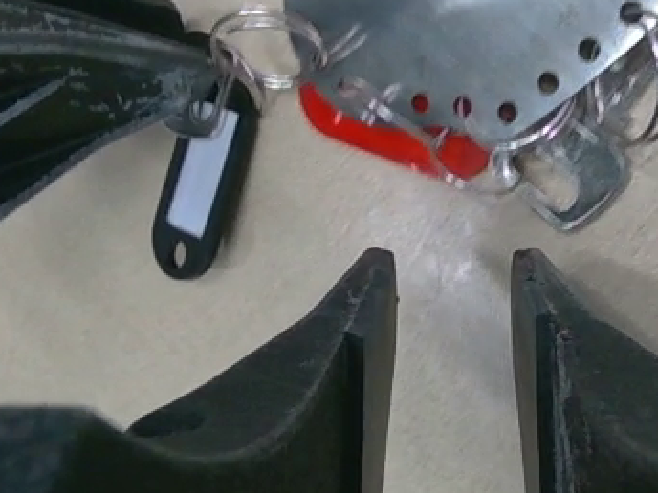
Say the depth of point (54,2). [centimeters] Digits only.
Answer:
17.2
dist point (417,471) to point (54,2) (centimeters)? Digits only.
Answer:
12.1
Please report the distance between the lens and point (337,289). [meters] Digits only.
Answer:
0.121
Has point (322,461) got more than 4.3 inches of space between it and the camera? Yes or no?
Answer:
No
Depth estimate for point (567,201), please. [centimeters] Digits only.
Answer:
15.1
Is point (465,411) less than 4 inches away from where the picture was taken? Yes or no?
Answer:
No
